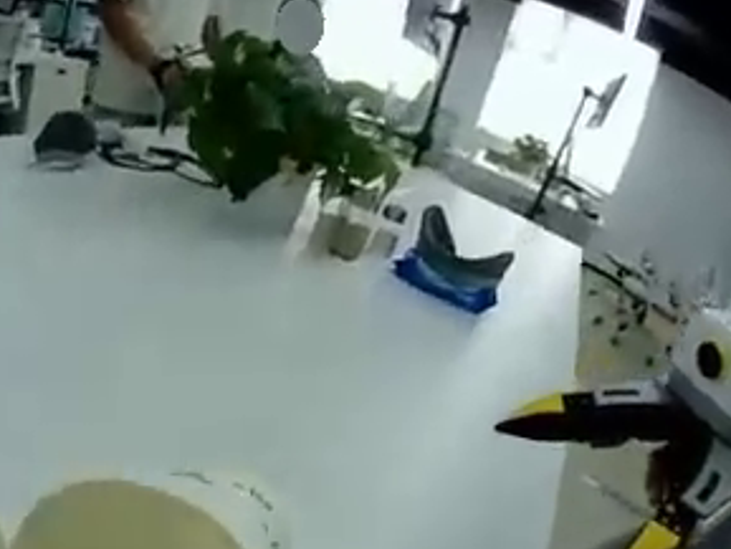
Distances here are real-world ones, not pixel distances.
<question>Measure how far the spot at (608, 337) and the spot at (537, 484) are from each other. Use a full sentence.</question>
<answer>Measured point to point, the spot at (608, 337) and the spot at (537, 484) are 361 cm apart.</answer>
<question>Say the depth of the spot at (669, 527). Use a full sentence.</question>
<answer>The depth at the spot at (669, 527) is 23 cm.</answer>
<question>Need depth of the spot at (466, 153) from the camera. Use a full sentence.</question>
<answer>The depth of the spot at (466, 153) is 383 cm.</answer>
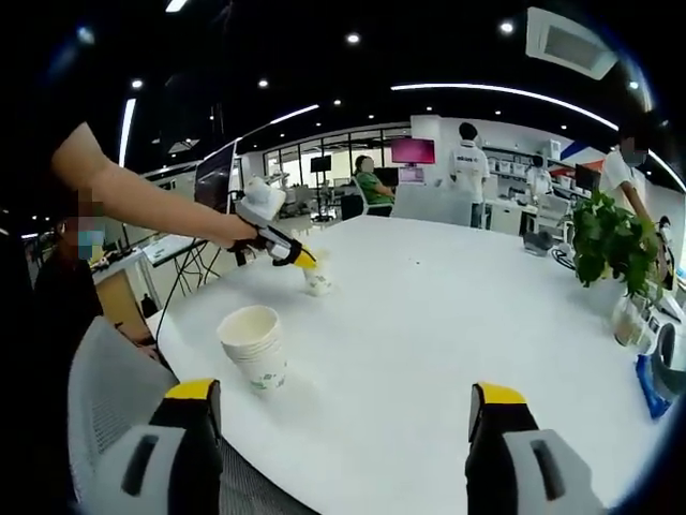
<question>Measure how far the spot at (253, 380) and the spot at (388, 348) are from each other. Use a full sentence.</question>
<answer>Measured point to point, the spot at (253, 380) and the spot at (388, 348) are 20 cm apart.</answer>
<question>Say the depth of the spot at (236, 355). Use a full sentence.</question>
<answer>The depth at the spot at (236, 355) is 21 cm.</answer>
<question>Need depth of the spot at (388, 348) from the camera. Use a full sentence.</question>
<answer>The depth of the spot at (388, 348) is 33 cm.</answer>
